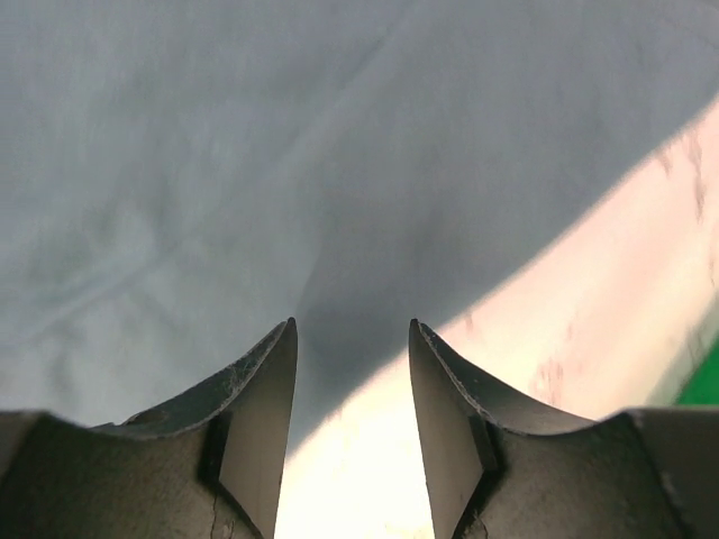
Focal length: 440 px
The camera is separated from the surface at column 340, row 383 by 7.1 in.
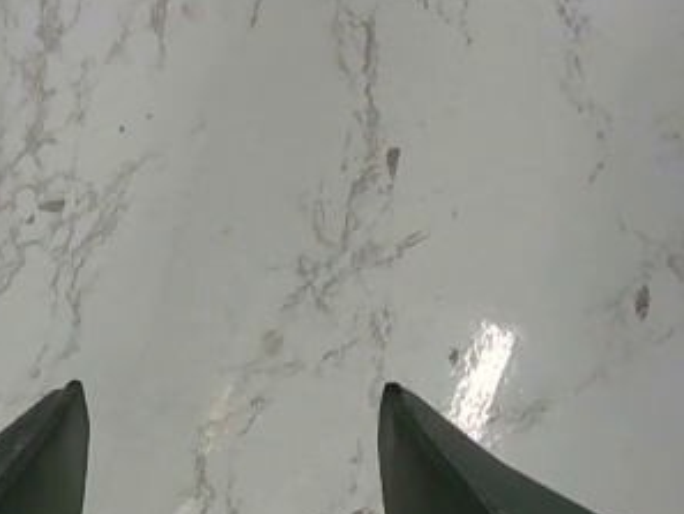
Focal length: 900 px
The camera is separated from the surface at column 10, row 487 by 3.8 in.
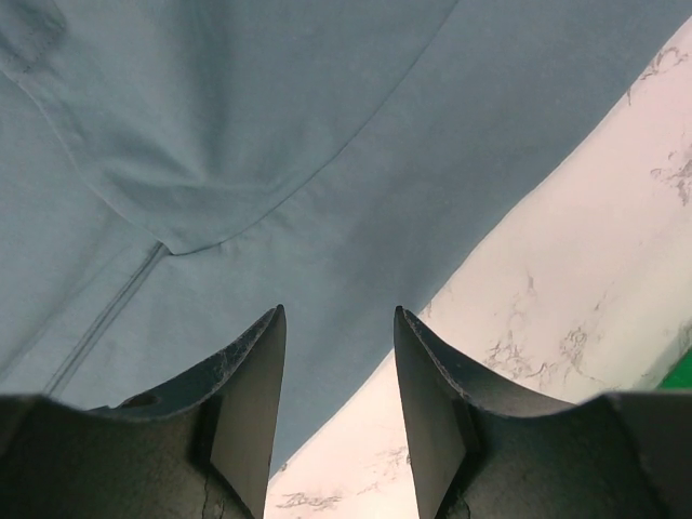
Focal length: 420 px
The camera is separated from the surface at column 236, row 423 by 3.2 in.
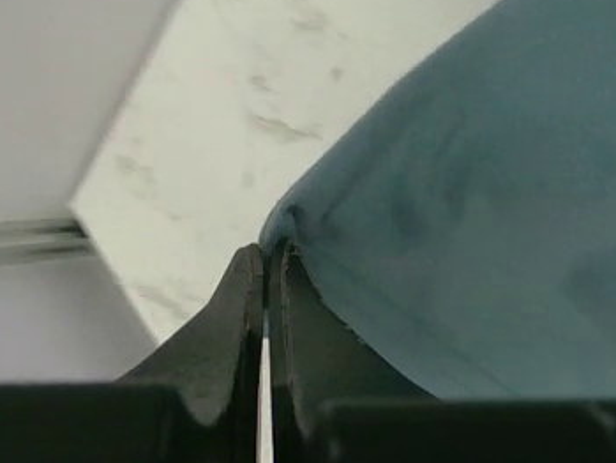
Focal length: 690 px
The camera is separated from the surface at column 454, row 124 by 7.5 in.
